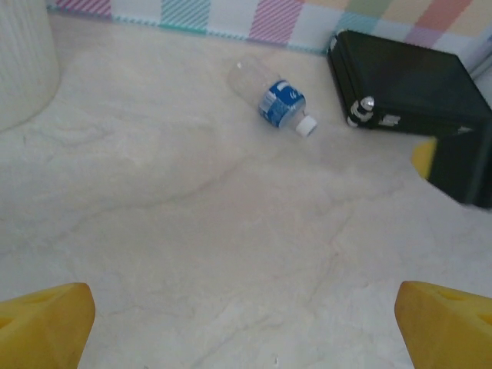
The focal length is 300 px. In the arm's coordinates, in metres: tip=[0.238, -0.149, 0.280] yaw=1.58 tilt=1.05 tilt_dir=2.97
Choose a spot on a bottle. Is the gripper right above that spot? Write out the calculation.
Bottle: pixel (277, 98)
Spot straight below the gripper: (169, 353)
Offset right in the picture ≈ 0.114 m
Offset up in the picture ≈ 0.335 m
Picture right, in the arm's axes = (cos(yaw), sin(yaw)) = (cos(1.58), sin(1.58)) = (-0.009, 1.000)
Picture up, in the arm's axes = (-sin(yaw), cos(yaw)) = (-1.000, -0.009)
Move = offset right · picture right + offset up · picture up = 0.114 · (-0.009, 1.000) + 0.335 · (-1.000, -0.009) = (-0.336, 0.111) m
New position = tip + move = (0.238, -0.149) + (-0.336, 0.111) = (-0.098, -0.038) m
Distance to move = √((-0.336)² + 0.111²) = 0.354 m
Lined up (within 0.02 m)? 0.354 ≥ 0.02, so no
